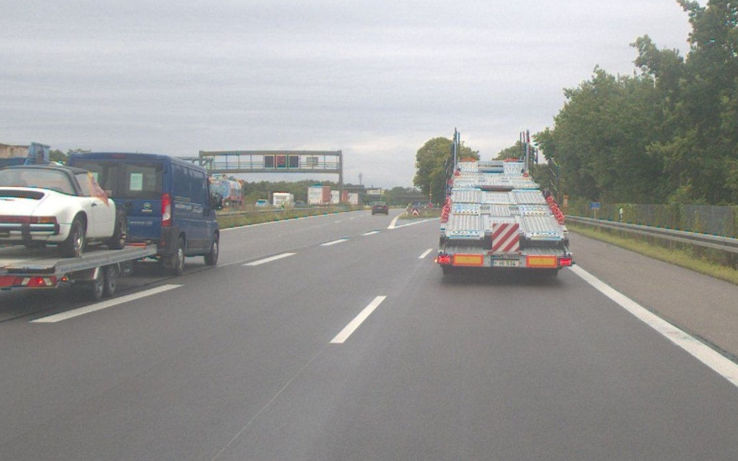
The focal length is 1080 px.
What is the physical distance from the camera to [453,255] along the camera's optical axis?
19.5m

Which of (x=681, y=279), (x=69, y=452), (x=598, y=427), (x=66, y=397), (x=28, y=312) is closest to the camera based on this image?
(x=69, y=452)

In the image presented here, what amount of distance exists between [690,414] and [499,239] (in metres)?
11.5

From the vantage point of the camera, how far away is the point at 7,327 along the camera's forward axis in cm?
1265

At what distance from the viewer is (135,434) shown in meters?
7.10

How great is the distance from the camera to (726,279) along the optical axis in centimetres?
2128

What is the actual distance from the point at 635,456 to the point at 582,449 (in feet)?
1.14

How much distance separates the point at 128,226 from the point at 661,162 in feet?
158

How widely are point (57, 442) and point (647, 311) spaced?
32.4ft

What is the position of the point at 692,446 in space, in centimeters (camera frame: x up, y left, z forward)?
(-130, -203, 667)

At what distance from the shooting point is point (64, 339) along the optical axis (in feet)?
39.1

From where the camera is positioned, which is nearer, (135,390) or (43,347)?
(135,390)

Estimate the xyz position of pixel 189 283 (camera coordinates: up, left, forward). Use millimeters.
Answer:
(-867, 3077, 19163)

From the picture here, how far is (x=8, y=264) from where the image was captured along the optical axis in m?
14.0

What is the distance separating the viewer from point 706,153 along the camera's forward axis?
4456 centimetres

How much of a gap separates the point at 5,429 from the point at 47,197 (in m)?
8.08

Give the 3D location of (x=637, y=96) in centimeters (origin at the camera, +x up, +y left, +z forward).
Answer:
(910, -1906, 7535)

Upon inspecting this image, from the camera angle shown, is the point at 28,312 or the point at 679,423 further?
the point at 28,312

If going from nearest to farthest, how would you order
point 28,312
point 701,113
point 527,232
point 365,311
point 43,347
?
1. point 43,347
2. point 28,312
3. point 365,311
4. point 527,232
5. point 701,113

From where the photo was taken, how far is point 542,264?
63.9ft

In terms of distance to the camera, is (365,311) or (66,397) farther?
(365,311)

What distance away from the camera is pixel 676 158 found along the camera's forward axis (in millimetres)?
55593

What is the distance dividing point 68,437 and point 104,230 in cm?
1289
